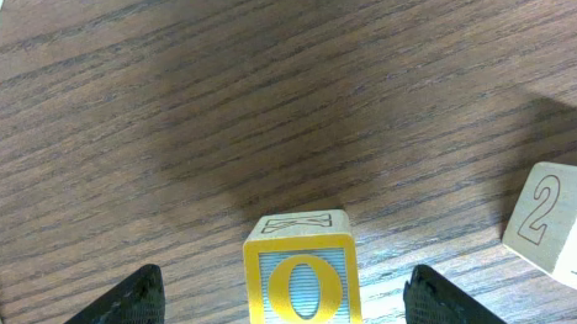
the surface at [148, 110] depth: 13.7 centimetres
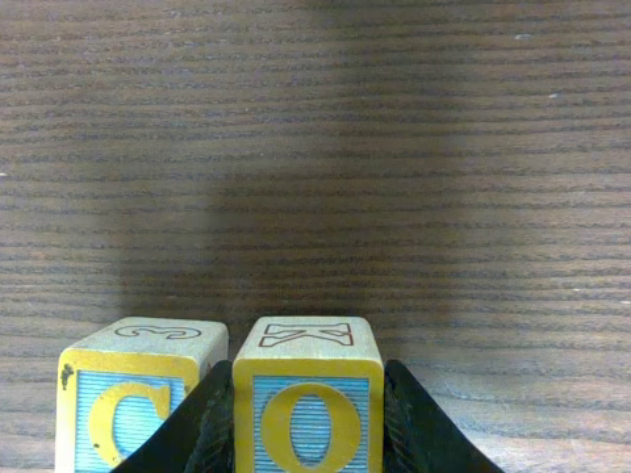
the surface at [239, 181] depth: 11.5 centimetres
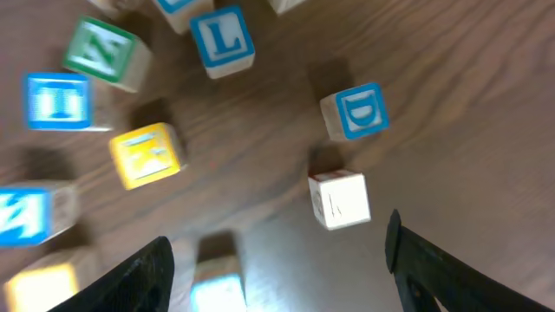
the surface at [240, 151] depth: 19.6 centimetres
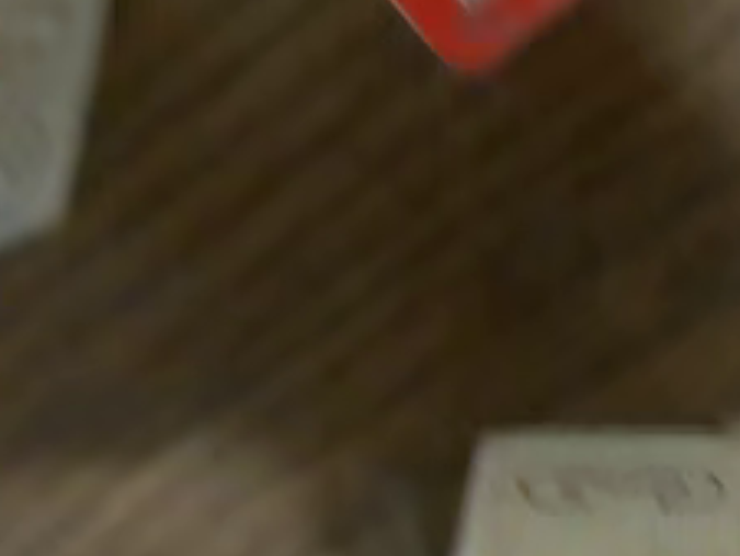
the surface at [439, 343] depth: 12.0 centimetres
